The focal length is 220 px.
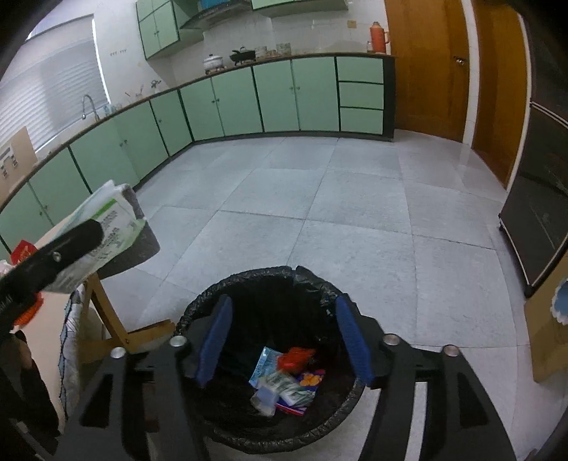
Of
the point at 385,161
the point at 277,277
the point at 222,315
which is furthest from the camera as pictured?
the point at 385,161

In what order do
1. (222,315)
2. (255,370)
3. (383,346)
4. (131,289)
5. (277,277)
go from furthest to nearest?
(131,289), (255,370), (277,277), (222,315), (383,346)

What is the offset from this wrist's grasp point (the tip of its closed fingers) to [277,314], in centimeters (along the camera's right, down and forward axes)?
(-1.7, 11.7, 31.3)

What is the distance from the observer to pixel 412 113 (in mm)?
1706

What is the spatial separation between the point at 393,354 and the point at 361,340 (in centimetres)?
1.4

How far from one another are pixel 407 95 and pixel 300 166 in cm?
151.3

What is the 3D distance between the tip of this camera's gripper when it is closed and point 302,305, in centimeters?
29.1

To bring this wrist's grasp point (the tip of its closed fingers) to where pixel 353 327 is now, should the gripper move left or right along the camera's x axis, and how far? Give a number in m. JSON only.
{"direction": "right", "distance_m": 0.027}

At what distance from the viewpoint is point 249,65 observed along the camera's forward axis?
1461 millimetres

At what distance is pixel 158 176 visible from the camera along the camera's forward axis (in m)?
1.799

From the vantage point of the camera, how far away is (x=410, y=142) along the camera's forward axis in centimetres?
158.3

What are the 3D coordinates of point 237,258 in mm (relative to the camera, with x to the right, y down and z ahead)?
(-196, 71, 883)

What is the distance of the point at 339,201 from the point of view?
1.064 m

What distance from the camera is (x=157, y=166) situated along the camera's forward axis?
183.3 centimetres

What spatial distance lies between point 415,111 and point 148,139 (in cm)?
270.8

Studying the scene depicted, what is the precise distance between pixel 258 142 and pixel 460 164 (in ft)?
6.007

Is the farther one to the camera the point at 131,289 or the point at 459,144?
the point at 459,144

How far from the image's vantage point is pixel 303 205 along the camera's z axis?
1.080m

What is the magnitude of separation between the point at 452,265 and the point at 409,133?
1.720 meters

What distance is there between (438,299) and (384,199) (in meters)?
0.594

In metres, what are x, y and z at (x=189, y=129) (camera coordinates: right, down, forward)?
(-1.112, -1.305, 2.133)

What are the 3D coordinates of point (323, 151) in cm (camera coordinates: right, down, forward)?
(28.9, -67.9, 154.4)

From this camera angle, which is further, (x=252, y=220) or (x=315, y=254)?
(x=252, y=220)

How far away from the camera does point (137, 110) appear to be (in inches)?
55.46

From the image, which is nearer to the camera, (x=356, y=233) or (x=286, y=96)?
(x=356, y=233)

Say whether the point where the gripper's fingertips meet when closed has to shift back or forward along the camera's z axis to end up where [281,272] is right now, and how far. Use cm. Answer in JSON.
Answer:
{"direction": "forward", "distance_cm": 28.0}

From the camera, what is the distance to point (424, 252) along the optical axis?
758mm
